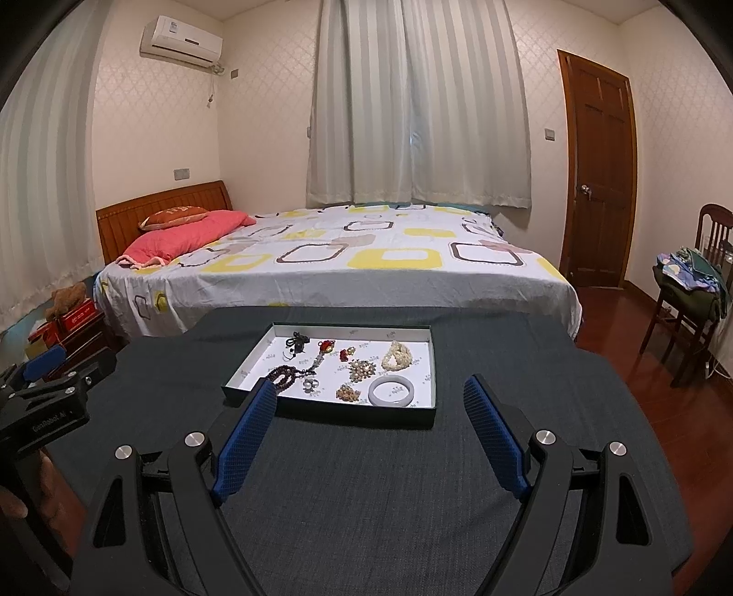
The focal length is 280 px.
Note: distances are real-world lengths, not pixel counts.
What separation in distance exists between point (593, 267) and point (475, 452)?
94.50 inches

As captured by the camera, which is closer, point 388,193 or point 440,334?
point 440,334

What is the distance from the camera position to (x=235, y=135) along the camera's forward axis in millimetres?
1880

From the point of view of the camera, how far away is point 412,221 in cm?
136.3

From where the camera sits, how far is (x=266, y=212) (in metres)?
2.169

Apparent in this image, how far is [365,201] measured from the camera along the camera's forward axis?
1.925 m

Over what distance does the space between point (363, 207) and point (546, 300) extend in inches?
61.50

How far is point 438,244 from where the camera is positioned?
915 mm

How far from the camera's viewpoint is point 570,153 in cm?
150.0

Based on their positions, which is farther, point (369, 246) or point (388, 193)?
point (388, 193)

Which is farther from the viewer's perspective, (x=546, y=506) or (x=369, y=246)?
(x=369, y=246)

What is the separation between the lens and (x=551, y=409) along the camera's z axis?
34.2 cm

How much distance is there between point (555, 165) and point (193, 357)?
2404 mm

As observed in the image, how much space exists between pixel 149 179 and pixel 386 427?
6.910 feet

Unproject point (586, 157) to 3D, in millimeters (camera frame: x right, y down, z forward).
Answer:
(1672, -1162, 1447)

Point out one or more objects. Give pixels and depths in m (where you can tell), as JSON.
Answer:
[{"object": "dark desk", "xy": [367, 482], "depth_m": 0.281}, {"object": "shallow white-lined tray", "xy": [428, 367]}, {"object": "dark bead string", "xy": [282, 378]}, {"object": "brooch", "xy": [362, 370], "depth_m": 0.462}, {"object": "white bangle", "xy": [392, 391]}]

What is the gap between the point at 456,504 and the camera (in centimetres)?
24.2

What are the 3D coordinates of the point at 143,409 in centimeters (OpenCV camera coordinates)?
(-41.5, 18.6, 36.4)
